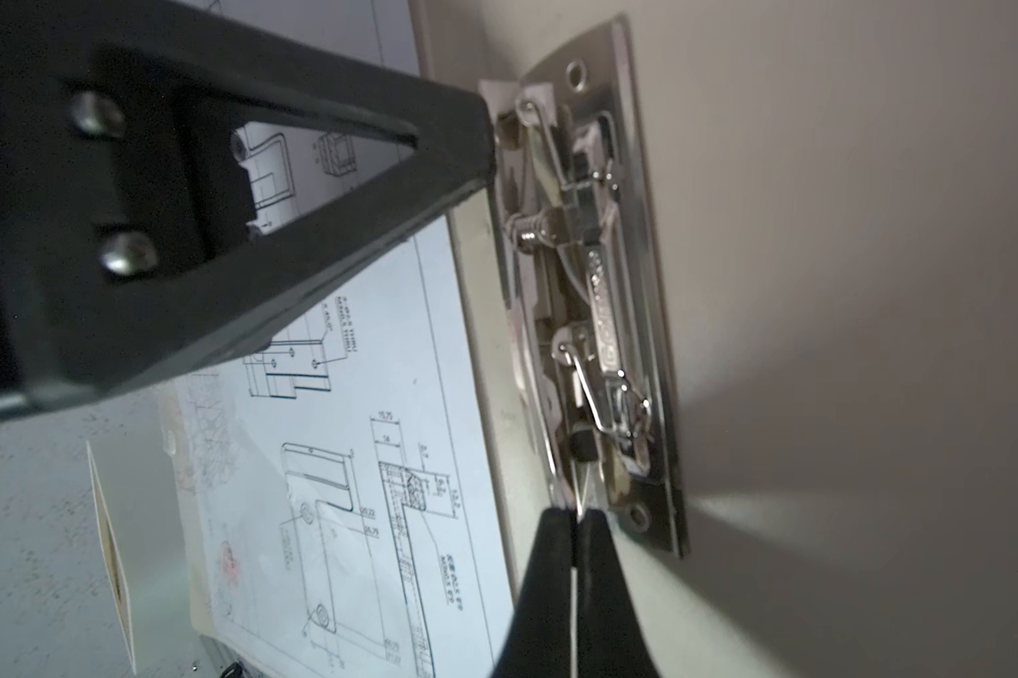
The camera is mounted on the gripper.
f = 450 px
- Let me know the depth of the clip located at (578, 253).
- approximately 9.2 centimetres
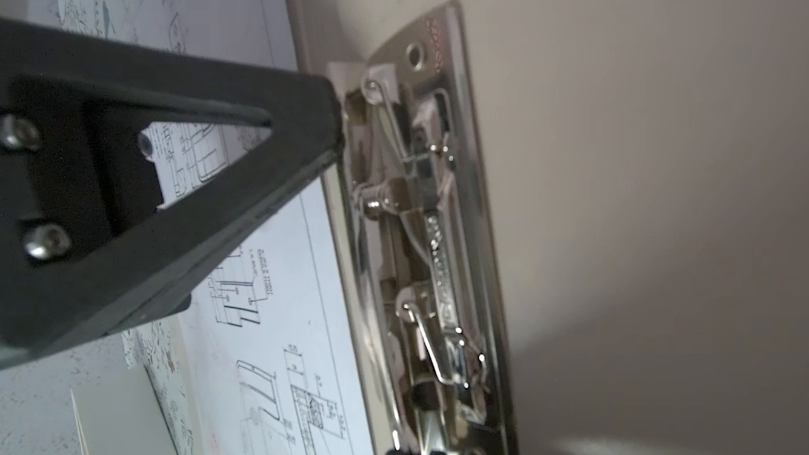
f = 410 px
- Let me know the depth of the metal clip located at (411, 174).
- approximately 8.7 centimetres
